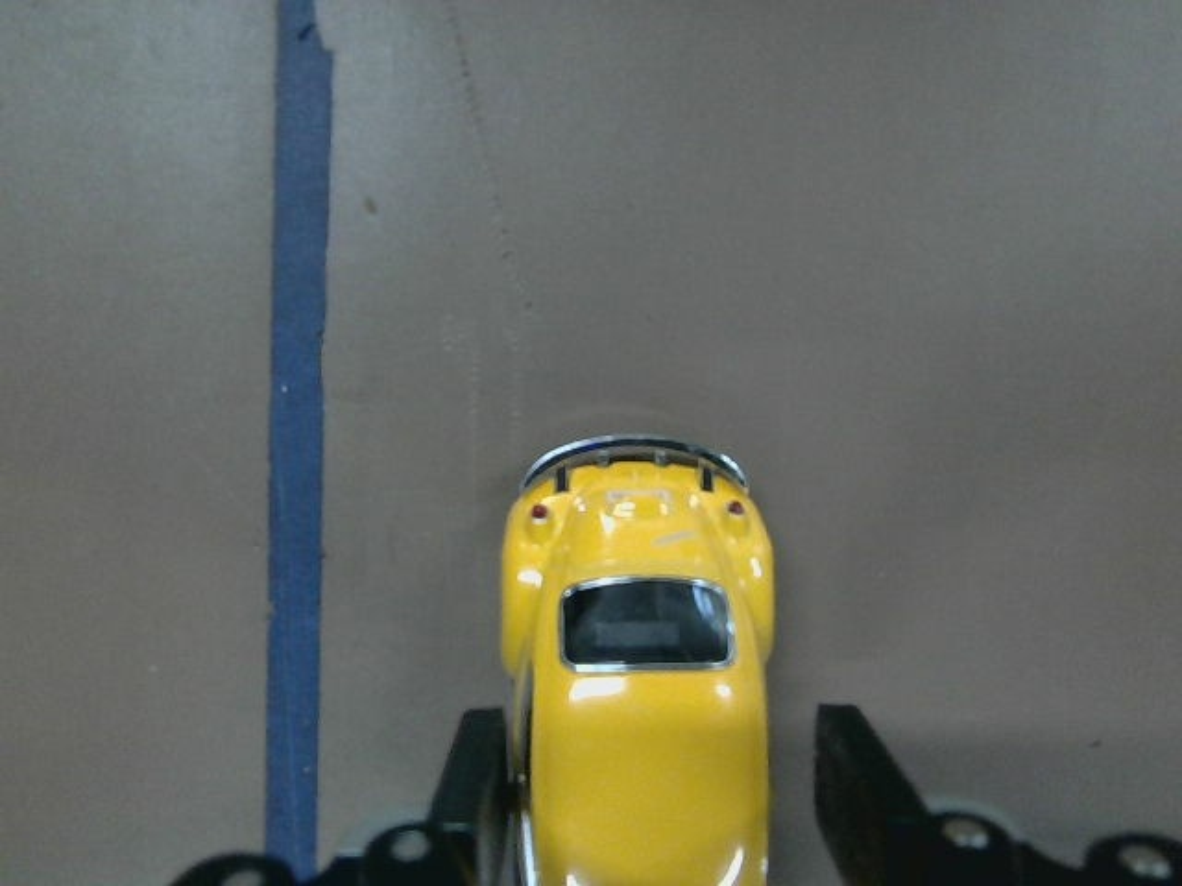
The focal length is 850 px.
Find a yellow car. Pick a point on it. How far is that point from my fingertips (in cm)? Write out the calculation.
Where the fingertips would meet: at (659, 758), depth ~ 16.0 cm
Yellow car: at (638, 702), depth ~ 12.9 cm
Ahead = object depth - fingertip depth = 12.9 - 16.0 = -3.1 cm
Right of the fingertips ~ -0.5 cm
Down from the fingertips ~ -2.0 cm
Straight-line distance = sqrt(ahead**2 + right**2 + down**2) = sqrt((-3.1)**2 + (-0.5)**2 + (-2.0)**2) = 3.7 cm
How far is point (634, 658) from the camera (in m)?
0.13
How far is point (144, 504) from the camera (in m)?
0.16
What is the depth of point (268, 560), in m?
0.16
